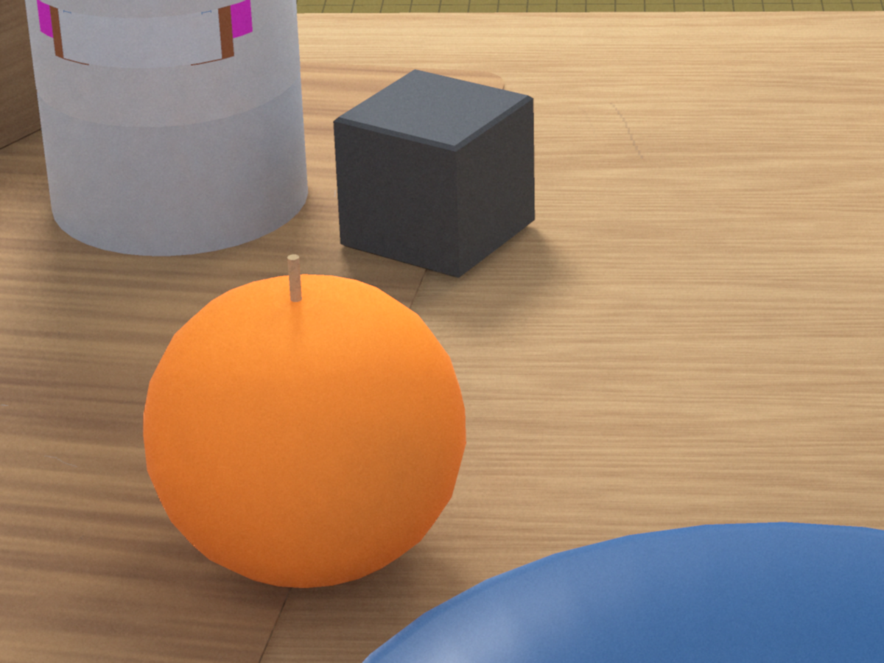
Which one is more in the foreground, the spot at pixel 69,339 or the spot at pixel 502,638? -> spot at pixel 502,638
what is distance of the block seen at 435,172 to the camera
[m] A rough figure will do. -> 0.63
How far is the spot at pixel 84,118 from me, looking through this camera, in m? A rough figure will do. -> 0.64
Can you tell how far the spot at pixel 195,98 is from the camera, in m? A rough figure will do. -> 0.64
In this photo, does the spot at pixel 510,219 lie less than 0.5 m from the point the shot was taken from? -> no
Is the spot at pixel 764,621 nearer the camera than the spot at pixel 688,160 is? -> yes
